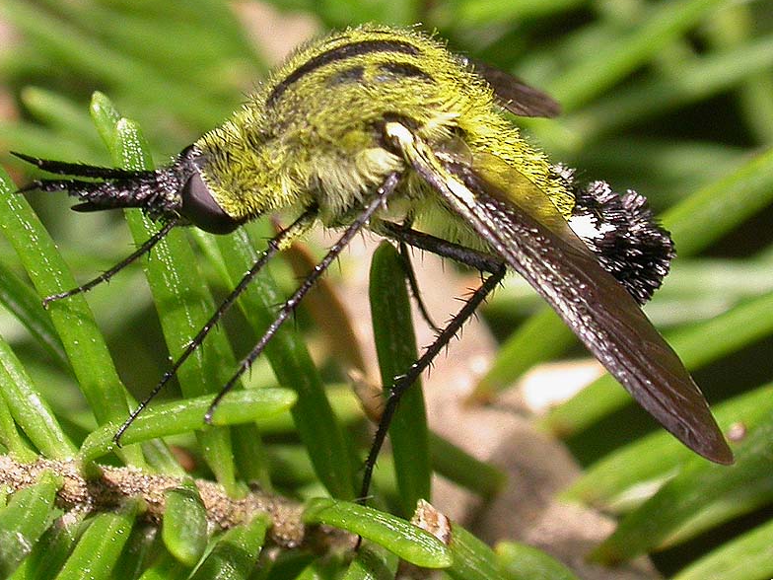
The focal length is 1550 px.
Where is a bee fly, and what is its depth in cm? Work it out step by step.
Location: (421, 193)
Edge pixels: (17, 154), (658, 282)
Size in the image = sqrt((658 - 17)**2 + (282 - 154)**2) = 654 px
Physical size ~ 1.5 cm
Depth = focal length * physical size / size in the image = 1550 * 1.5 / 654 = 3.6 cm
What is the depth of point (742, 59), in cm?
4.3
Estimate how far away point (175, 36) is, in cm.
4.6
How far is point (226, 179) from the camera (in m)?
0.04
